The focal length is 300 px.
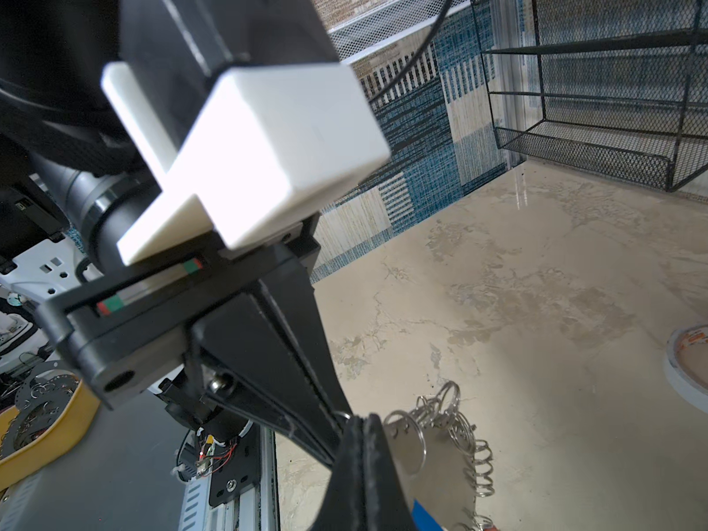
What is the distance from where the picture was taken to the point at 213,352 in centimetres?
9.7

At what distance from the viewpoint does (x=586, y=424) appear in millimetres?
296

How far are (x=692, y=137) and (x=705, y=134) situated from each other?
0.046 feet

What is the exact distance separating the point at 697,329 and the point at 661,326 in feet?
0.120

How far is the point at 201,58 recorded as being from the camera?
4.6 cm

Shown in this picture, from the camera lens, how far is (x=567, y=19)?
0.505 m

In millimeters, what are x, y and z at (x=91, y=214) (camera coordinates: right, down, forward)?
(-103, -19, 121)

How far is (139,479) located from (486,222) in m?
0.735

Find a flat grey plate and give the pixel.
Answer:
(439, 463)

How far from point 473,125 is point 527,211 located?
26.0 cm

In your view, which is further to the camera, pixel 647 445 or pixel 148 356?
pixel 647 445

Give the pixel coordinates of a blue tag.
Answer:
[425, 519]

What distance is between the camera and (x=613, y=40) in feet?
1.129

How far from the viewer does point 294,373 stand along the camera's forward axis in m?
0.109

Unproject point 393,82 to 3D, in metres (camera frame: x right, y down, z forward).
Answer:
(0.083, -0.358, 0.617)

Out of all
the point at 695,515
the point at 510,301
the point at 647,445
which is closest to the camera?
the point at 695,515

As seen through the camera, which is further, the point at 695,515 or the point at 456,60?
the point at 456,60

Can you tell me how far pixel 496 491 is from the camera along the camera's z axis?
0.952 feet

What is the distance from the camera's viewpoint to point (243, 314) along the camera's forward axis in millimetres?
104
